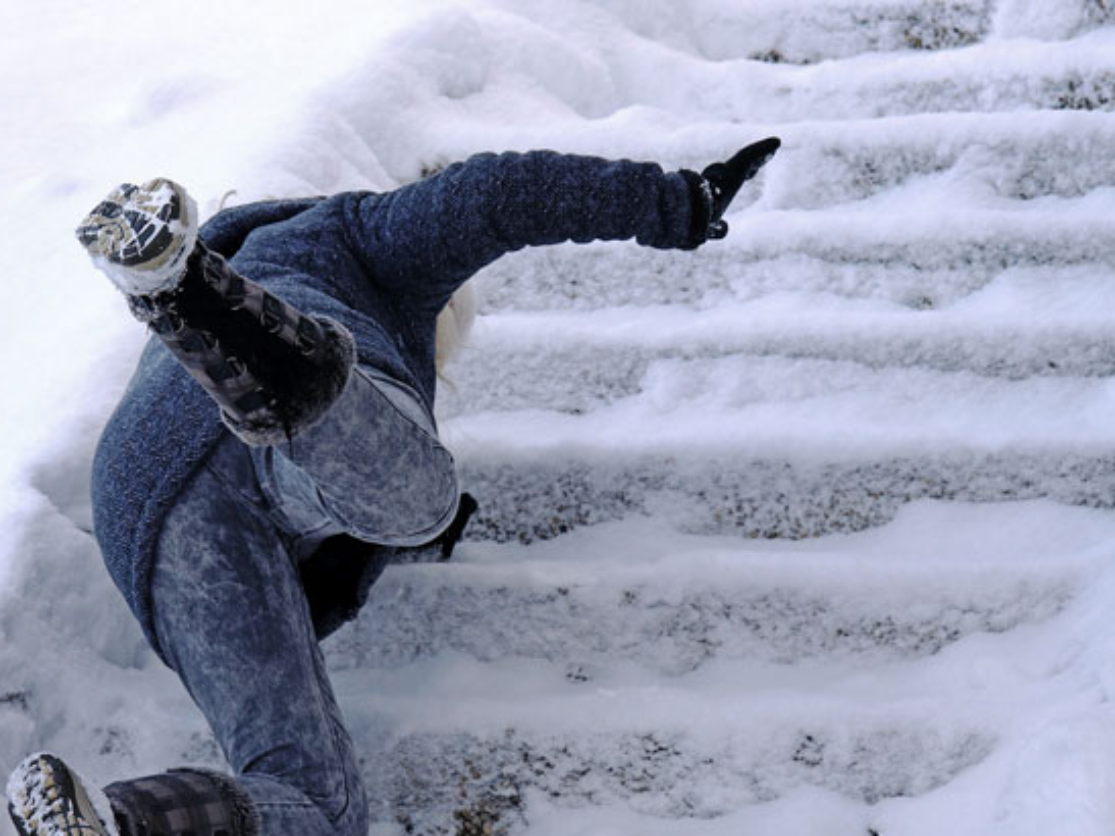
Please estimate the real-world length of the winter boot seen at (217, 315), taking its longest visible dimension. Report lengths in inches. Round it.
It's about 15 in long.

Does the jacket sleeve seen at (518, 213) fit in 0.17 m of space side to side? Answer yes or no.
Yes

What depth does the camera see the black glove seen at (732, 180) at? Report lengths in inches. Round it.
Looks like 106 in.

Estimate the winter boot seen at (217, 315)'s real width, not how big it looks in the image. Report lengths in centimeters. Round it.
The winter boot seen at (217, 315): about 13 cm.

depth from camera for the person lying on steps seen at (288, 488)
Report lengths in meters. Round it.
2.49 m, roughly.

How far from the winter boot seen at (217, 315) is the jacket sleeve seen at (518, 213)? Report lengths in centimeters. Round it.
Looks like 60 cm.

